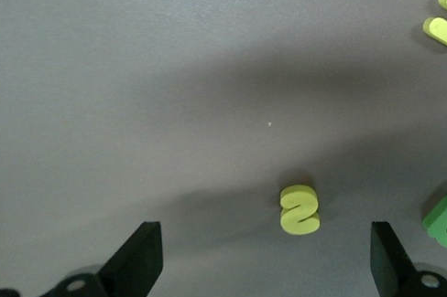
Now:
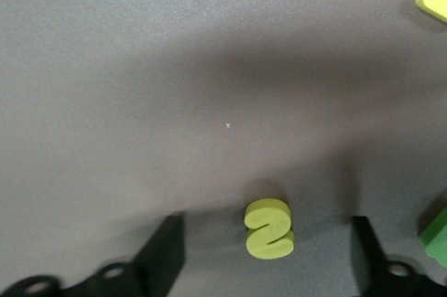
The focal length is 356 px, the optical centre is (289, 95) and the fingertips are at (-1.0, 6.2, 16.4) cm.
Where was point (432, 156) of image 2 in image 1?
[435, 154]
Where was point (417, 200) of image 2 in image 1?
[421, 190]
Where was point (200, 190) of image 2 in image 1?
[244, 176]
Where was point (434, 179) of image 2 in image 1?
[436, 173]
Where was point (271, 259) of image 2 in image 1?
[300, 234]
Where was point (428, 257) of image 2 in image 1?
[429, 237]
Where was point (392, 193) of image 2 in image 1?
[401, 183]
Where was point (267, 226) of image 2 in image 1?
[298, 206]
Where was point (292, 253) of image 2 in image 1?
[317, 230]
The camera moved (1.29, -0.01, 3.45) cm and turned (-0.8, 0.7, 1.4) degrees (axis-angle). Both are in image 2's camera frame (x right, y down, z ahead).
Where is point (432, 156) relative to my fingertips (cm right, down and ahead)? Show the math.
In image 1: (435, 154)
Lens distortion: small
Without the rotation = (435, 154) rotated by (0.8, -0.7, -1.4) degrees = (431, 145)
Shift in y = 145 − 156 = -11 px
Pixels from centre = 145 − 95 = 50 px
Depth = (focal length × move down − pixels from centre × move ahead) ÷ shift = (356 × (-0.01) − 50 × 3.45) ÷ (-11) = (-3.56 − 172.5) ÷ (-11) = -176.06 ÷ (-11) = 16.0 cm
Right of the camera = (x − centre x) × depth ÷ focal length = (432 − 289) × 16.0 ÷ 356 = 6.4 cm
Down from the camera = (y − centre y) × depth ÷ focal length = (156 − 95) × 16.0 ÷ 356 = 2.7 cm
From the fingertips = (right, down, depth) − fingertips = (6.4, 2.7, 16.0) − (-1.0, 6.2, 16.4) = (7.4, -3.5, -0.4) cm
If I closed now, would that point be between the fingertips? no
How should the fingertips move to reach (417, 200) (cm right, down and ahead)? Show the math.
In image 1: (421, 190)
Lens distortion: small
Without the rotation = (421, 190) rotated by (0.8, -0.7, -1.4) degrees = (418, 181)
Shift in y = 181 − 200 = -19 px
Pixels from centre = 181 − 95 = 86 px
Depth = (focal length × move down − pixels from centre × move ahead) ÷ shift = (356 × (-0.01) − 86 × 3.45) ÷ (-19) = (-3.56 − 296.7) ÷ (-19) = -300.26 ÷ (-19) = 15.8 cm
Right of the camera = (x − centre x) × depth ÷ focal length = (417 − 289) × 15.8 ÷ 356 = 5.7 cm
Down from the camera = (y − centre y) × depth ÷ focal length = (200 − 95) × 15.8 ÷ 356 = 4.7 cm
From the fingertips = (right, down, depth) − fingertips = (5.7, 4.7, 15.8) − (-1.0, 6.2, 16.4) = (6.7, -1.5, -0.6) cm
If I closed now, would that point be between the fingertips? no
